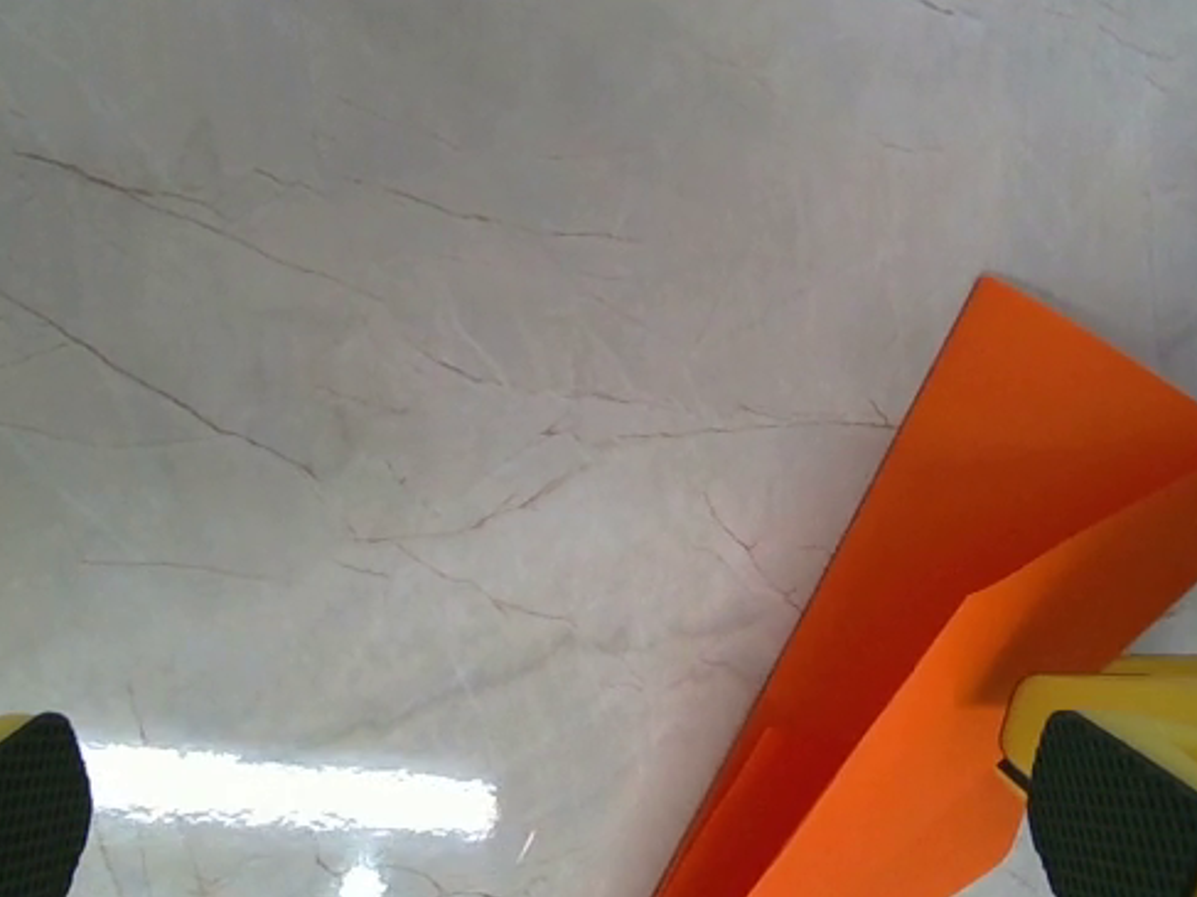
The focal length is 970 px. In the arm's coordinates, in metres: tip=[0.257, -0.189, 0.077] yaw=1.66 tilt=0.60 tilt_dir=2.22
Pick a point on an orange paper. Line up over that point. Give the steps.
Orange paper: pixel (1055, 495)
Spot straight below the gripper: (349, 585)
Error right in the picture ≈ 0.134 m
Error up in the picture ≈ 0.002 m
Picture right, in the arm's axes = (cos(yaw), sin(yaw)) = (cos(1.66), sin(1.66)) = (-0.089, 0.996)
Picture up, in the arm's axes = (-sin(yaw), cos(yaw)) = (-0.996, -0.089)
Move = error right × picture right + error up × picture up = 0.134 × (-0.089, 0.996) + 0.002 × (-0.996, -0.089) = (-0.014, 0.133) m
Goal = tip + move = (0.257, -0.189) + (-0.014, 0.133) = (0.243, -0.056) m
Distance to move = √((-0.014)² + 0.133²) = 0.134 m
Lined up before the move (within 0.02 m)? 0.134 ≥ 0.02, so no
